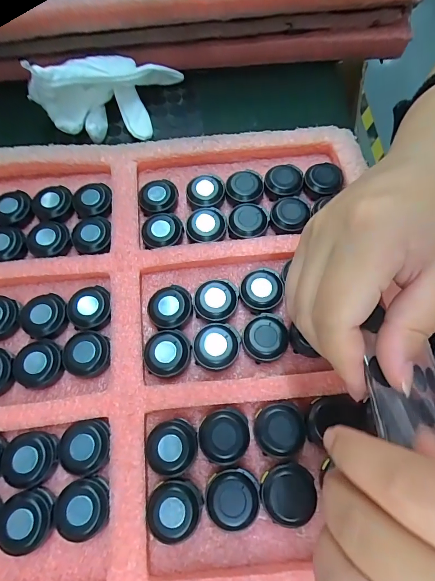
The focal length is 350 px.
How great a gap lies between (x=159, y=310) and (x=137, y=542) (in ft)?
0.421

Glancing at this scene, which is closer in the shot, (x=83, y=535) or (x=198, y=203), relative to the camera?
(x=83, y=535)

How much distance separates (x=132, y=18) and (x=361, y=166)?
0.733 feet

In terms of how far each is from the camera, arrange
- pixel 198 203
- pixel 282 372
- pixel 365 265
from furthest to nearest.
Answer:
pixel 198 203 → pixel 282 372 → pixel 365 265

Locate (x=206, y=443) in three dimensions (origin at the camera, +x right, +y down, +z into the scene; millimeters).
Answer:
(-6, 88, 203)

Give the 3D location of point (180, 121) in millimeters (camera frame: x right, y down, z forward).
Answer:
(-35, -160, 334)

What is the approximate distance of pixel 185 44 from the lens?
32.5 centimetres

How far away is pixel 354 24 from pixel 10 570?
0.476 metres

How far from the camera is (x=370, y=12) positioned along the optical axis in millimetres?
311

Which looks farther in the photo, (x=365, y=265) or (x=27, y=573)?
(x=27, y=573)

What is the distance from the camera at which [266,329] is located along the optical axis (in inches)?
8.88

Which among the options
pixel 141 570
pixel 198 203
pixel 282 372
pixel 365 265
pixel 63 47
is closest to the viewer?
pixel 365 265

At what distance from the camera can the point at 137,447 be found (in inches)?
7.93

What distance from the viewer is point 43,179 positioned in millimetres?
289

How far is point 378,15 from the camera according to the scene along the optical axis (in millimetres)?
314

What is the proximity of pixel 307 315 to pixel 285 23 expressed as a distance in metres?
0.296

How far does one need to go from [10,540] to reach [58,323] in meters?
0.120

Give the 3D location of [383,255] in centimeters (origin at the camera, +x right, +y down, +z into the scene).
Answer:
(6.2, -1.3, 13.1)

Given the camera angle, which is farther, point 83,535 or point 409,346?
point 83,535

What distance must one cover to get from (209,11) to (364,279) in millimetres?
285

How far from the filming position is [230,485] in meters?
0.193

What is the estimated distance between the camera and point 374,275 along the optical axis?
13.3cm

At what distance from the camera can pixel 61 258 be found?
249 mm
